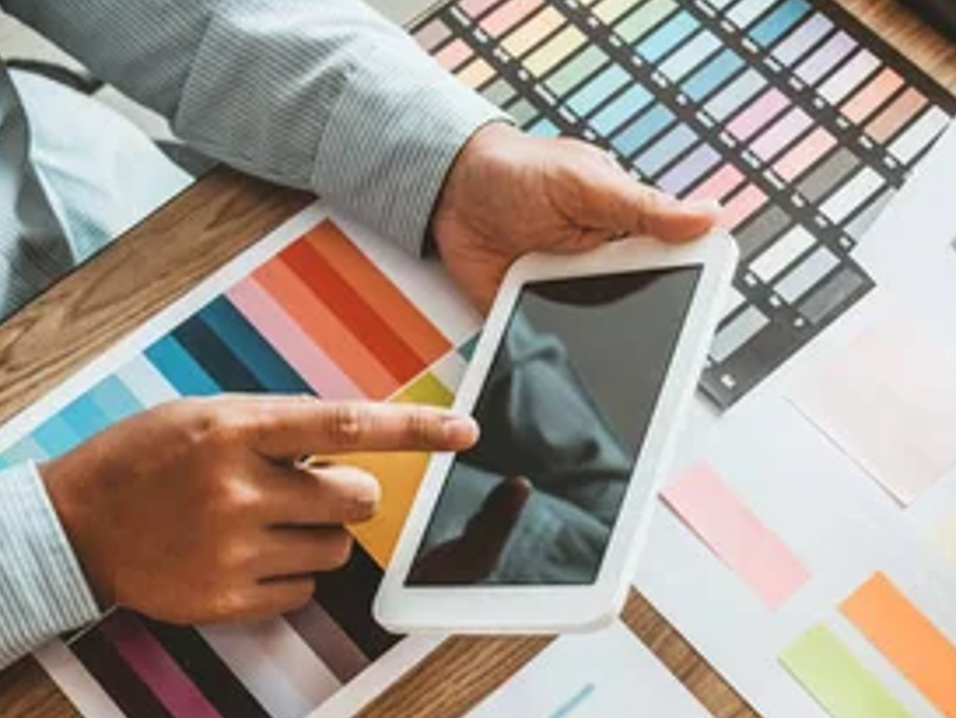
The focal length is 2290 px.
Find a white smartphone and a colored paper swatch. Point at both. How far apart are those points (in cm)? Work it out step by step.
White smartphone: at (562, 439), depth: about 88.4 cm
Colored paper swatch: at (709, 96), depth: about 99.3 cm
Gap in the image plane: about 16.2 cm
Depth gap = 99.3 - 88.4 = 10.9 cm
Distance = sqrt(gap in the image plane^2 + depth gap^2) = sqrt(16.2^2 + 10.9^2) = 19.5 cm
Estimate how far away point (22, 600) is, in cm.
88.1
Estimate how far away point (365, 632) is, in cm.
90.1
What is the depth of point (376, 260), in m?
0.97
